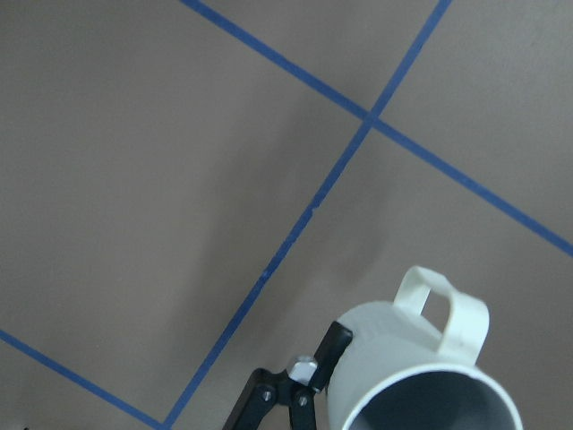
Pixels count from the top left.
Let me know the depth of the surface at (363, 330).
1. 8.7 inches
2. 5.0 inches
1

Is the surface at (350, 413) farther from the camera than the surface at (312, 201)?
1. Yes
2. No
2

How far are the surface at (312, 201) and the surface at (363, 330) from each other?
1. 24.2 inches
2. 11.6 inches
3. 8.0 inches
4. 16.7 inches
3

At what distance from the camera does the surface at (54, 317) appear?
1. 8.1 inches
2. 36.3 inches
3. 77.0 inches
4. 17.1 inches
4

